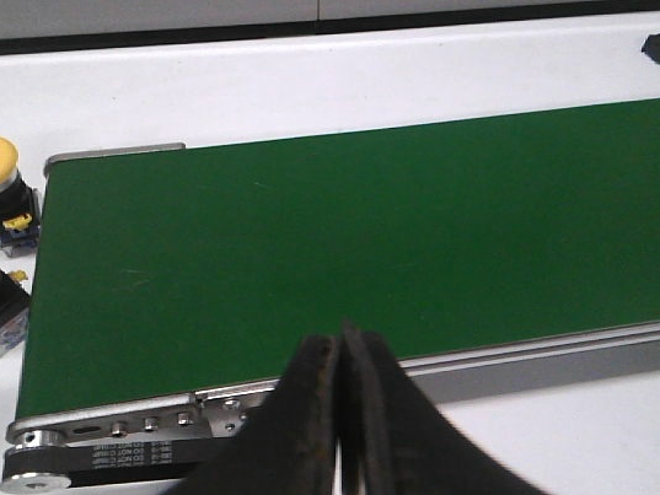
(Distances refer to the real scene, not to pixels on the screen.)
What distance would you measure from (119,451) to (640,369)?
282mm

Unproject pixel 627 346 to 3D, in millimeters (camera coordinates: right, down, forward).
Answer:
(154, 51, 313)

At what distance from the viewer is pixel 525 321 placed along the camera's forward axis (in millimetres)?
297

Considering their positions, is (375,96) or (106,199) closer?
(106,199)

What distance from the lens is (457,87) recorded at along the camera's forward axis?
493mm

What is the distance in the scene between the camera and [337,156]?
35.4 centimetres

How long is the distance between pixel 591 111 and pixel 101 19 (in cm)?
38.4

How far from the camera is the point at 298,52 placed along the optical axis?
0.514m

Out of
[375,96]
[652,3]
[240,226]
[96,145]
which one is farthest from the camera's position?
[652,3]

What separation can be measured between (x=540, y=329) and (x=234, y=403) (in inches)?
5.93

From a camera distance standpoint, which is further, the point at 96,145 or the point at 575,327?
the point at 96,145

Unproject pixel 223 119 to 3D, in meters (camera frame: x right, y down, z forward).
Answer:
(-0.083, -0.099, 0.467)

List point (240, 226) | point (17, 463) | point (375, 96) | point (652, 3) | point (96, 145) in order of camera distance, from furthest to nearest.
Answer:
1. point (652, 3)
2. point (375, 96)
3. point (96, 145)
4. point (240, 226)
5. point (17, 463)

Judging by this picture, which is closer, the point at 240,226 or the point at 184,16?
the point at 240,226

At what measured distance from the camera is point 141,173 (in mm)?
344

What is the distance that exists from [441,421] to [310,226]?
0.247 meters

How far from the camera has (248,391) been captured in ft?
0.905

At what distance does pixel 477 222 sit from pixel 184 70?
29.2cm

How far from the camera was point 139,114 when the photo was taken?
0.467 metres

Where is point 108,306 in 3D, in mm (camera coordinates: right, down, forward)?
(-108, 29, 298)

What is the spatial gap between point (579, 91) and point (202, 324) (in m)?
0.372

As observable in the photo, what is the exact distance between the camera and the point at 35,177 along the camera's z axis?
42.8 cm

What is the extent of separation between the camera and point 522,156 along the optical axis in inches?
14.08
